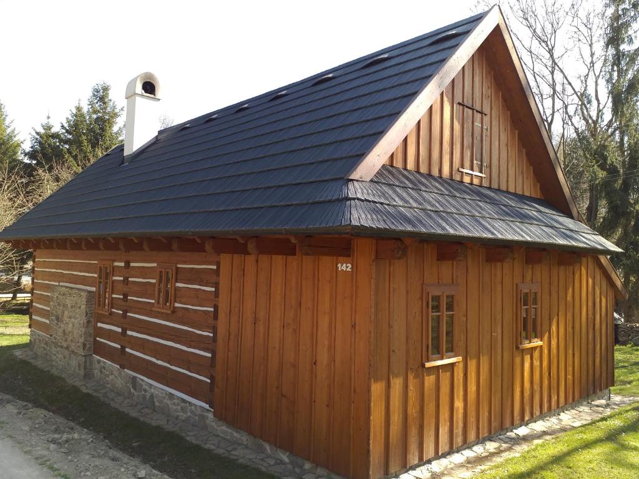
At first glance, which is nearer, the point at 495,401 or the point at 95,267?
the point at 495,401

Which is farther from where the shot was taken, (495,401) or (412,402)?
(495,401)

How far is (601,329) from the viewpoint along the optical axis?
30.1 feet

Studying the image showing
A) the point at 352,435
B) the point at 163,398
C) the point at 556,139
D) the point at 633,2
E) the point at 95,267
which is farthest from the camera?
the point at 556,139

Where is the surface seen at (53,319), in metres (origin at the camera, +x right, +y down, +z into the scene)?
(-6.46, 1.94, 11.62)

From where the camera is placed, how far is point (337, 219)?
431cm

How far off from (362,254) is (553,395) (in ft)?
16.4

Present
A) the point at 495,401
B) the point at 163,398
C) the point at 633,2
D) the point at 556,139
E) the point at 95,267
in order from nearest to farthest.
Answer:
1. the point at 495,401
2. the point at 163,398
3. the point at 95,267
4. the point at 633,2
5. the point at 556,139

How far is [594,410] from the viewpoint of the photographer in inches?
326

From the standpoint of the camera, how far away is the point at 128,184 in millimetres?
10883

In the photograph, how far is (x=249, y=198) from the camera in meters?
6.17

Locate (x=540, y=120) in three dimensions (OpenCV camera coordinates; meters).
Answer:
(3.71, -2.00, 8.00)

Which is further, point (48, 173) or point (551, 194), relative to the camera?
point (48, 173)

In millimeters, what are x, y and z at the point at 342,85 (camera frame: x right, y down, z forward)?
(388, -2563, 7922)

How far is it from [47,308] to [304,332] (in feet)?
31.5

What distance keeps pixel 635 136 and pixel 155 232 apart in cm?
1710

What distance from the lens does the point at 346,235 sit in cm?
438

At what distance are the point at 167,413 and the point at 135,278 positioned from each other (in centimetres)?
259

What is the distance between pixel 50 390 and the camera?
9477mm

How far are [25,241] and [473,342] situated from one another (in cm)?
1190

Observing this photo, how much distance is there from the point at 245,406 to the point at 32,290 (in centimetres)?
1016

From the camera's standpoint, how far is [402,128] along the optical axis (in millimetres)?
5738

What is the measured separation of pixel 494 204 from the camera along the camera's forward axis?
6922mm
